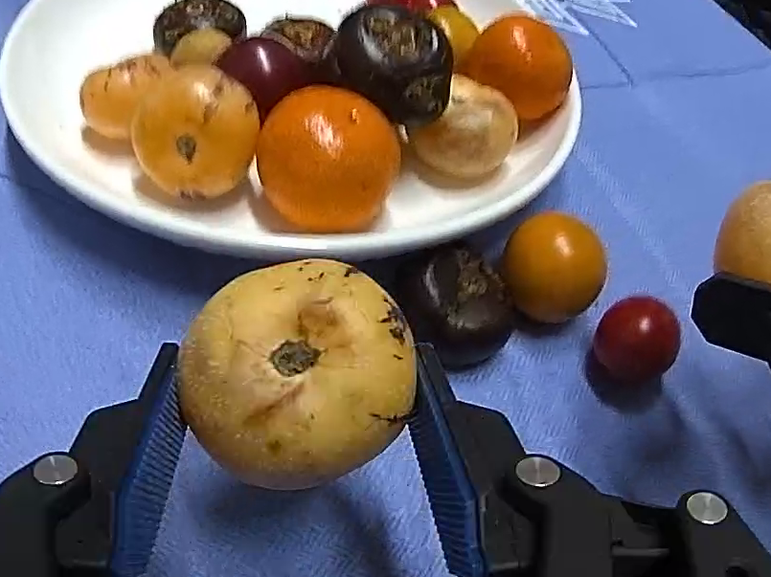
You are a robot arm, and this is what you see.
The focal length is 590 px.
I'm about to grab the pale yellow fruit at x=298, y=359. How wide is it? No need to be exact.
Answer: around 4cm
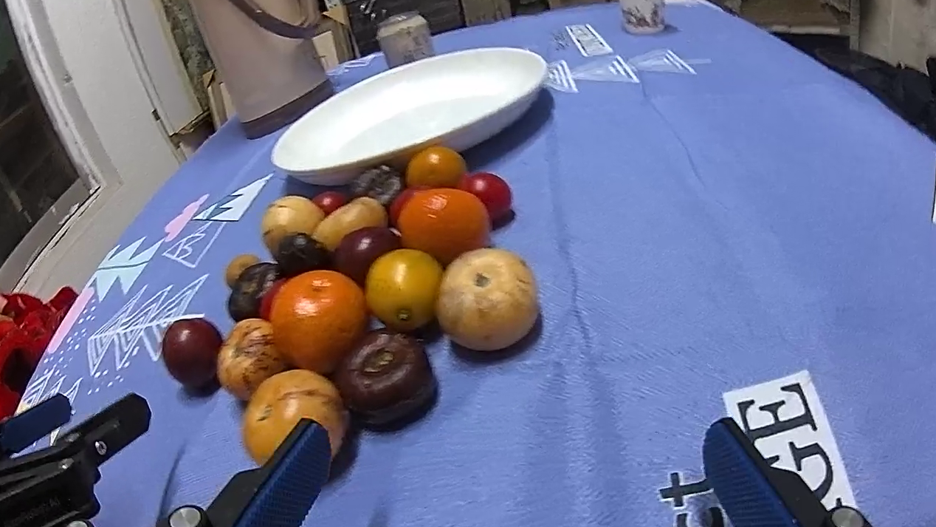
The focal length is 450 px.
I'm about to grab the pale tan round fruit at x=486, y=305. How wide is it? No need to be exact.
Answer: around 4cm
